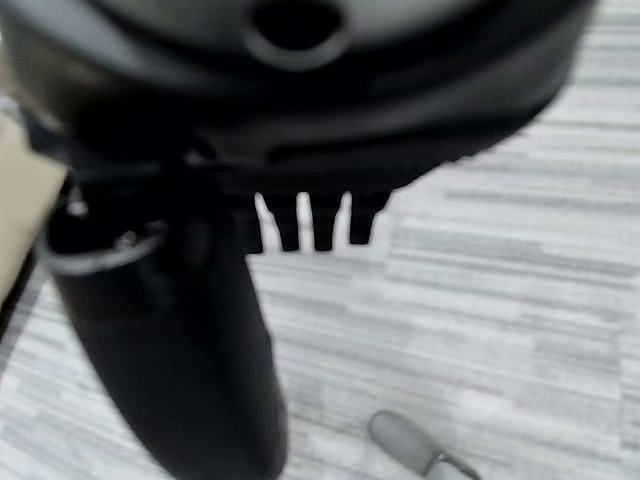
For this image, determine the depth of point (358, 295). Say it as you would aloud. Sixty-seven centimetres.
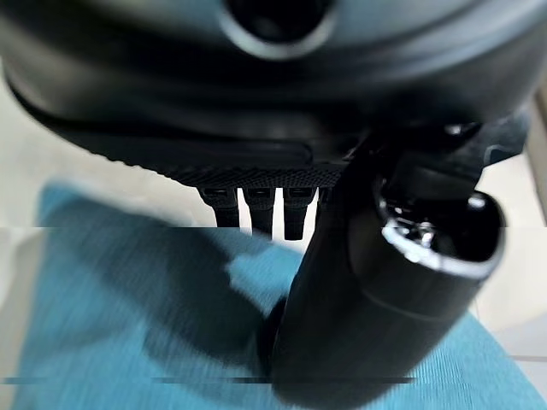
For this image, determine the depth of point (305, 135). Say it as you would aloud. Six centimetres.
